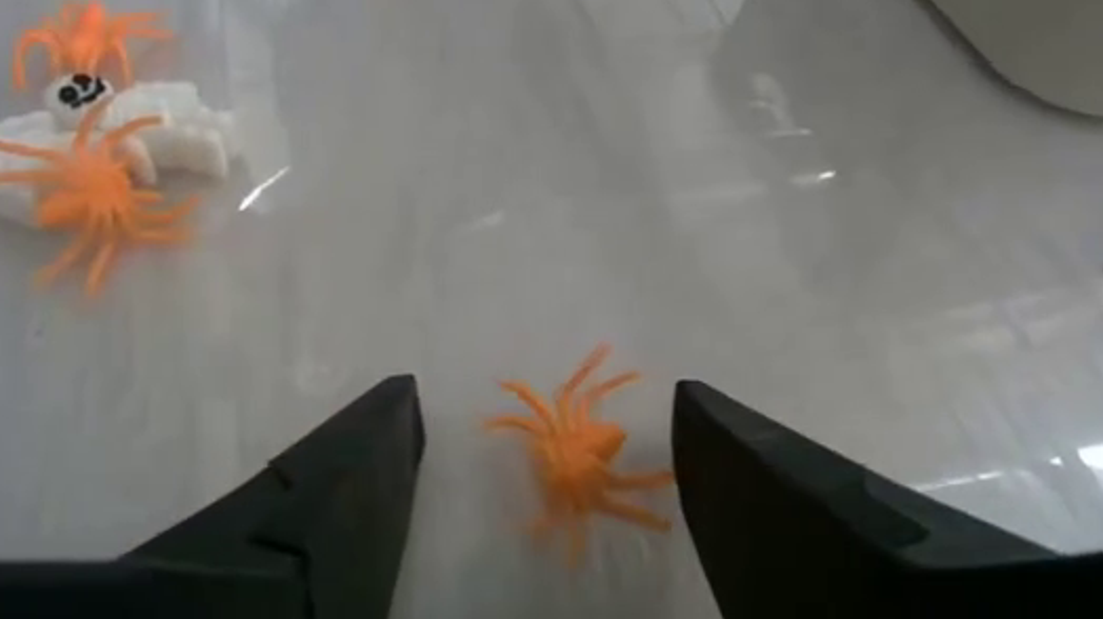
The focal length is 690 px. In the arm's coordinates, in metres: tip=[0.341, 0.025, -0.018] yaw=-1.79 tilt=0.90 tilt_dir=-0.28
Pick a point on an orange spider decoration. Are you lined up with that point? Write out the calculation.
Orange spider decoration: at (78, 43)
Spot straight below the gripper: (557, 421)
Gap right in the image: about -0.095 m
Gap up in the image: about 0.075 m
Image right, in the arm's axes = (cos(yaw), sin(yaw)) = (cos(-1.79), sin(-1.79)) = (-0.217, -0.976)
Image up, in the arm's axes = (-sin(yaw), cos(yaw)) = (0.976, -0.217)
Move = gap right * image right + gap up * image up = -0.095 * (-0.217, -0.976) + 0.075 * (0.976, -0.217) = (0.094, 0.076) m
Goal = tip + move = (0.341, 0.025) + (0.094, 0.076) = (0.435, 0.101) m
Length of the move = sqrt(0.094^2 + 0.076^2) = 0.121 m
Lined up (within 0.02 m)? 0.121 >= 0.02, so no
